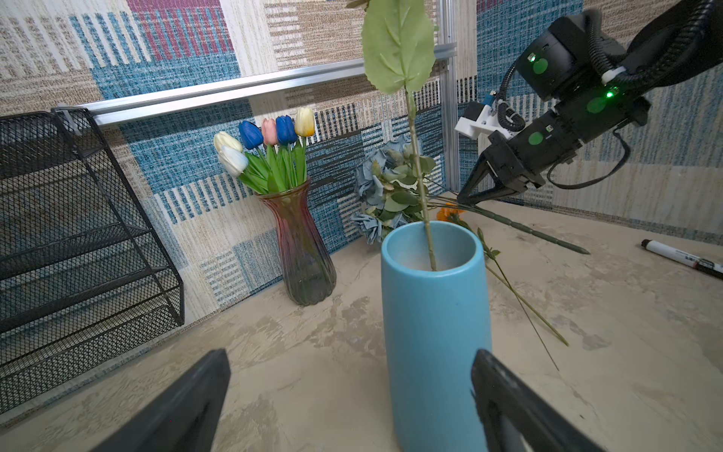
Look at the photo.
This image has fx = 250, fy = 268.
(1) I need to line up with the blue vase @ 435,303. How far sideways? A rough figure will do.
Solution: Looks like 5 centimetres to the right.
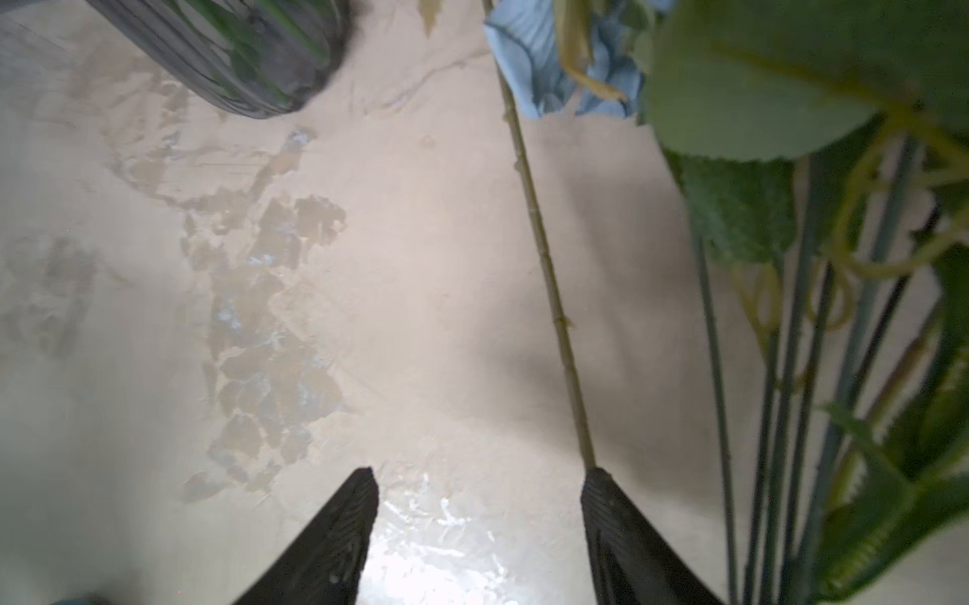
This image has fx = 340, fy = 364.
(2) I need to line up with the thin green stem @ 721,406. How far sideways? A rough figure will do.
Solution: Looks like 8 centimetres to the right.
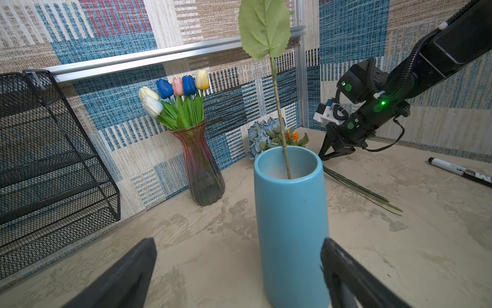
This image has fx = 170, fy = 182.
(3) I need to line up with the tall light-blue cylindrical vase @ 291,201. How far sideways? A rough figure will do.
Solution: Looks like 5 centimetres to the right.
